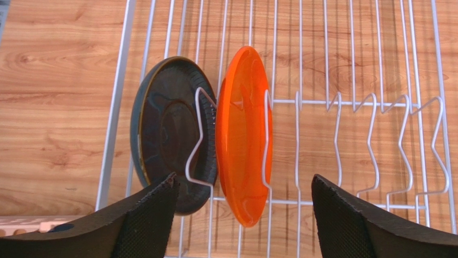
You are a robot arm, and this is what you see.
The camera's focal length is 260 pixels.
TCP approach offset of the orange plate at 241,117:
0.057 m.
